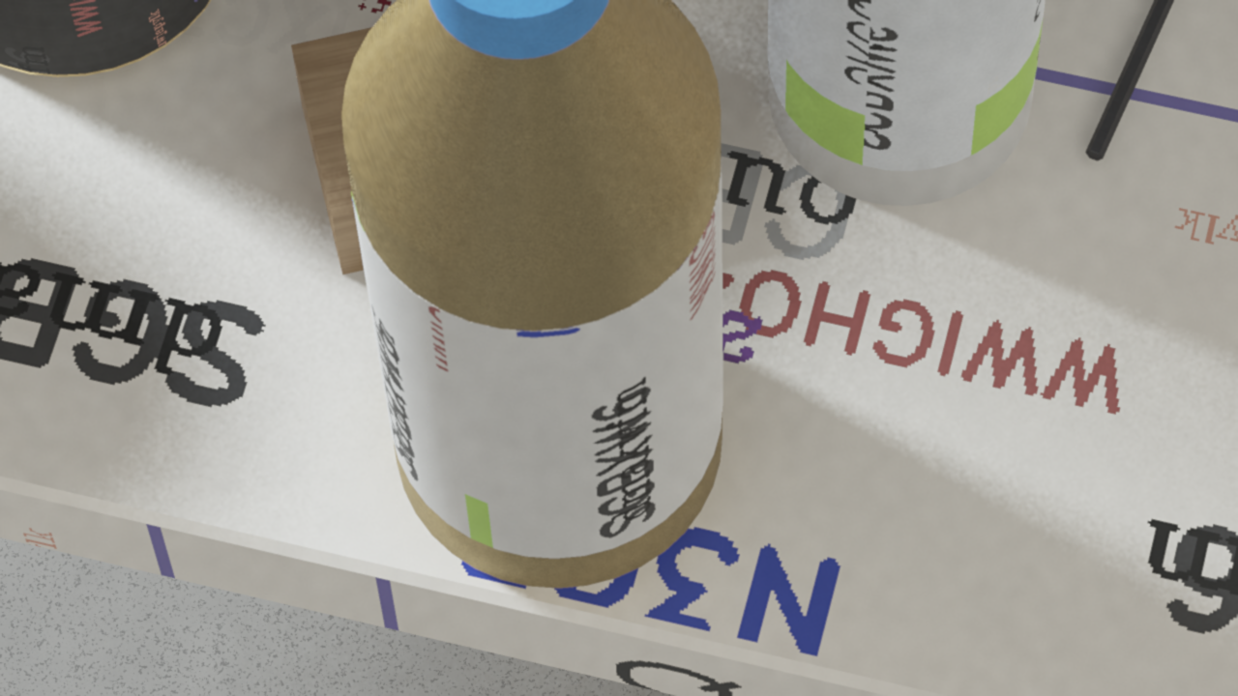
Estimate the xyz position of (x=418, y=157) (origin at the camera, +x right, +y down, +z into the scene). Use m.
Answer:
(-0.033, -0.031, 0.738)

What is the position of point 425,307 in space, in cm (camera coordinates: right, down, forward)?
(-3.3, -0.7, 76.8)

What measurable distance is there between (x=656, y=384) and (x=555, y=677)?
3.387 feet

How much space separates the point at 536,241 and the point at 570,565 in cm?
12.9

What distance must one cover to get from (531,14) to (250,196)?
0.212 m

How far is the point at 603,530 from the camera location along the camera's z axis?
0.842 metres

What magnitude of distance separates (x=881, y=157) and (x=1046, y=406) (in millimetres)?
58

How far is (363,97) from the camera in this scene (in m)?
0.751

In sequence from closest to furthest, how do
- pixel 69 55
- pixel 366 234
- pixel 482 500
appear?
1. pixel 366 234
2. pixel 482 500
3. pixel 69 55

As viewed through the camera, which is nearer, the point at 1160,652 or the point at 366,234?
the point at 366,234

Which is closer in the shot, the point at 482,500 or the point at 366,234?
the point at 366,234

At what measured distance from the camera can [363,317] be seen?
0.891 metres

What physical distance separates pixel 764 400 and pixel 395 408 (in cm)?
8.5

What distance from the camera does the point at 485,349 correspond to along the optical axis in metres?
0.771

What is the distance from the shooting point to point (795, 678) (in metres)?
0.859

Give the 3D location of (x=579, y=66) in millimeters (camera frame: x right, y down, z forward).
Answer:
(-6, -45, 722)

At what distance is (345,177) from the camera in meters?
0.876

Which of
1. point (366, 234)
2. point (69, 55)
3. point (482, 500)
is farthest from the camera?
point (69, 55)

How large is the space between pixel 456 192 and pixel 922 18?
13.0cm

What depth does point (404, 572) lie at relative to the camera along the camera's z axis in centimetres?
86.7

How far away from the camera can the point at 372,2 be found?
92.2cm

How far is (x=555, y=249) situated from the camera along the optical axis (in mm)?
741
